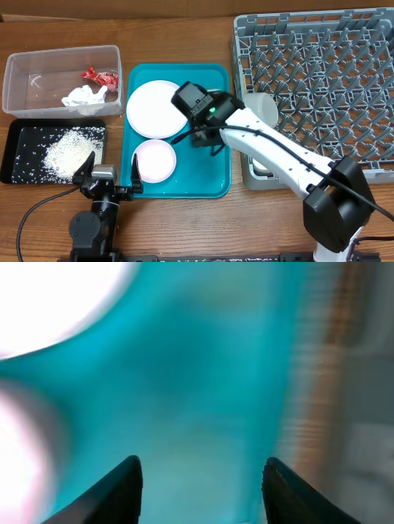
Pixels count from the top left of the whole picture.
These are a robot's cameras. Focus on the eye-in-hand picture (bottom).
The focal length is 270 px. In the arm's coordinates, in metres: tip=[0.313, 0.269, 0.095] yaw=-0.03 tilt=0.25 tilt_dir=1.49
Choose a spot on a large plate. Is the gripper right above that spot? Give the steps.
Large plate: pixel (24, 278)
Where the gripper would land: (200, 400)
Gap right in the picture ≈ -0.115 m
Gap up in the picture ≈ 0.082 m
Picture right, in the arm's axes = (cos(yaw), sin(yaw)) = (cos(-0.03), sin(-0.03)) = (1.000, -0.030)
Picture up, in the arm's axes = (-sin(yaw), cos(yaw)) = (0.030, 1.000)
Move = gap right * picture right + gap up * picture up = -0.115 * (1.000, -0.030) + 0.082 * (0.030, 1.000) = (-0.113, 0.085) m
Target = tip + move = (0.313, 0.269) + (-0.113, 0.085) = (0.200, 0.354) m
Length of the move = sqrt((-0.113)^2 + 0.085^2) = 0.141 m
Lined up (within 0.02 m)? 0.141 >= 0.02, so no
